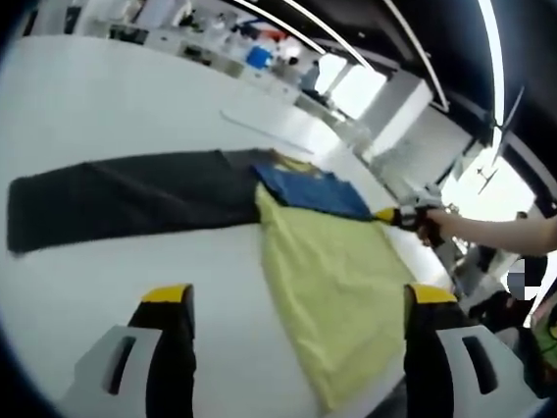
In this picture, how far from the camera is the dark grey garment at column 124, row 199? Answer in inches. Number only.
6.4
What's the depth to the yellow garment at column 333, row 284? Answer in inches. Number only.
9.6
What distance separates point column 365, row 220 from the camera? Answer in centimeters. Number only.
43.4
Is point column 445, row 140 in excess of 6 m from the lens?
No.
